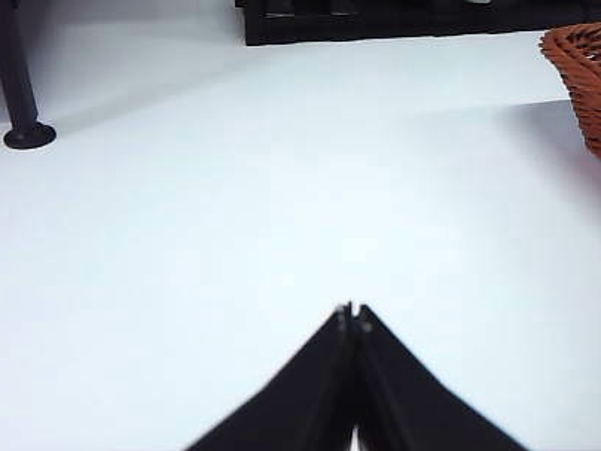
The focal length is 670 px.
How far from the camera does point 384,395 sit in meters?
0.093

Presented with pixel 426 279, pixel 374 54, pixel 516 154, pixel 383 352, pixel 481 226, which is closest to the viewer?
pixel 383 352

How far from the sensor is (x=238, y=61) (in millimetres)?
530

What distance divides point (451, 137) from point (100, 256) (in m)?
0.226

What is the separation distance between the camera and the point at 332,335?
114mm

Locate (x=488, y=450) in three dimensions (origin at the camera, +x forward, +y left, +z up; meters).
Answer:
(0.079, -0.022, -0.026)

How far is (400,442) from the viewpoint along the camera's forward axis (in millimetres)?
82

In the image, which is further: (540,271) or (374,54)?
(374,54)

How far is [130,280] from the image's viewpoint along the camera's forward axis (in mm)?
315

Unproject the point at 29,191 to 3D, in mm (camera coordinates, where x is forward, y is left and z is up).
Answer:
(377, 145, 19)

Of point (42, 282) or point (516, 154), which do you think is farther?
point (516, 154)

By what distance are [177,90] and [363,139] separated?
146mm

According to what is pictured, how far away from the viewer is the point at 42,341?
285mm

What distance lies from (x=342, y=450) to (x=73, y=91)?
0.424m

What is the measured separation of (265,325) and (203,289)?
3.7cm

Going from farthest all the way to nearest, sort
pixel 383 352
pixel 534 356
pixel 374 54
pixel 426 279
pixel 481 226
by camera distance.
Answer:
pixel 374 54 → pixel 481 226 → pixel 426 279 → pixel 534 356 → pixel 383 352

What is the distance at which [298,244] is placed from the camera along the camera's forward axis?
33.6cm

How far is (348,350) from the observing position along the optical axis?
11.0 centimetres

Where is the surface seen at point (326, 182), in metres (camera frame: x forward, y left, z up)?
(0.383, -0.015, 0.025)

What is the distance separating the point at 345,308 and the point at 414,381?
0.034 m

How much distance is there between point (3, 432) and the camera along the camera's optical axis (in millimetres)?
250

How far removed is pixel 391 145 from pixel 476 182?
0.062 m

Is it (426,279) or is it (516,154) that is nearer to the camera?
(426,279)
